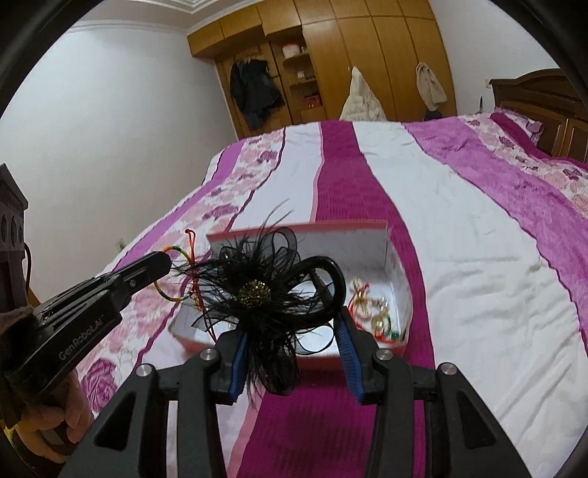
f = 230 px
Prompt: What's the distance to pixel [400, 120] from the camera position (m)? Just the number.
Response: 1.987

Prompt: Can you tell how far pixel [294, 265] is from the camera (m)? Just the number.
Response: 0.107

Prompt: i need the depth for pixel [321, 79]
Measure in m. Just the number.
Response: 1.887

